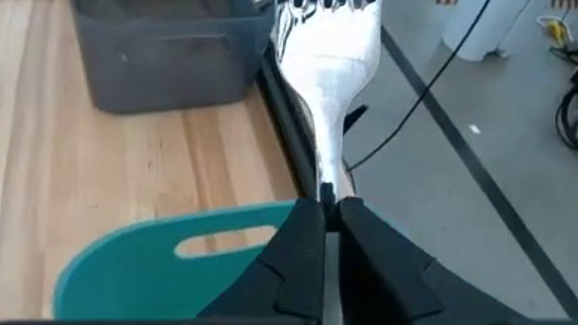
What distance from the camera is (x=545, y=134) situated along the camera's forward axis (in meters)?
1.82

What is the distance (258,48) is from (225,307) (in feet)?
1.00

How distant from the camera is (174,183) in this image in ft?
1.03

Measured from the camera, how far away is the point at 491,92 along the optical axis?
6.374 feet

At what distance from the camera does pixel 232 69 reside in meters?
0.35

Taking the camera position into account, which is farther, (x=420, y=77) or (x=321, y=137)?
(x=420, y=77)

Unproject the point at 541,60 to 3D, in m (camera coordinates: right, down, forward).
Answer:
(1.162, -0.469, 2.201)

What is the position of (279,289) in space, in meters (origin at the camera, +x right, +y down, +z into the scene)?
(-0.001, 0.017, 0.067)

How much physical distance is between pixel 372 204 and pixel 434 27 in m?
1.17

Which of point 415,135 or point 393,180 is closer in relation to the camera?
point 393,180

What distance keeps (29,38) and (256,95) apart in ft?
0.62

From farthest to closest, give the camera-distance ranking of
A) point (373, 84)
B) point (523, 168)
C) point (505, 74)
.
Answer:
point (505, 74)
point (373, 84)
point (523, 168)

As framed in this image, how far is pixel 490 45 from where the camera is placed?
203.4 centimetres

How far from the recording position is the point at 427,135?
1.68 meters

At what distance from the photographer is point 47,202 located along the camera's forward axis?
288 mm

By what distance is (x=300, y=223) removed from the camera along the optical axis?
0.09 meters

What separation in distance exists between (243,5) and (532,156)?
1.56 metres

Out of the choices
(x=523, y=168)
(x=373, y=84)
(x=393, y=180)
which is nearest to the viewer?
(x=393, y=180)

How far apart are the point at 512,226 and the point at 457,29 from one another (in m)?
0.98

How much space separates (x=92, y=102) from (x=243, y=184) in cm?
12.9

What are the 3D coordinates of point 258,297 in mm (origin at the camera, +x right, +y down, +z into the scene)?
(-4, 17, 64)

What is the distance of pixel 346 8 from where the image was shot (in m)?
0.11

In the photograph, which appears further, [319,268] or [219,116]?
[219,116]
